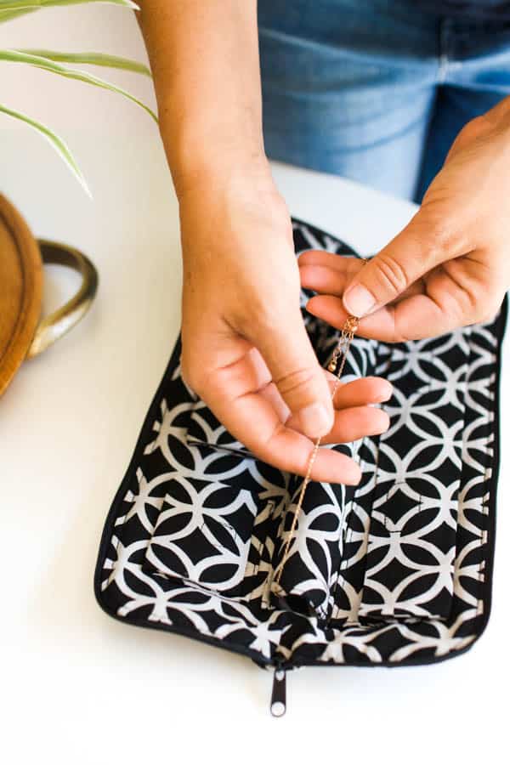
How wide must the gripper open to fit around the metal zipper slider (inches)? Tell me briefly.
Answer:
Something like 0.3 inches.
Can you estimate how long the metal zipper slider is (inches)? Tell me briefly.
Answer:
1.0 inches end to end.
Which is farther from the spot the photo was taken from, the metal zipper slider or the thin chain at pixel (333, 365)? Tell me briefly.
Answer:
The thin chain, I'd say.
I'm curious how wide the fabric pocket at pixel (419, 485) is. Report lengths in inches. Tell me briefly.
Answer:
I'd say 1.7 inches.
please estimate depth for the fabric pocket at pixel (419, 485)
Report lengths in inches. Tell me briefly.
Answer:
Around 23.3 inches.
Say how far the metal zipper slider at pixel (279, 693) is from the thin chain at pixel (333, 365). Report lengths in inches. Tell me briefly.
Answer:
Roughly 7.8 inches.
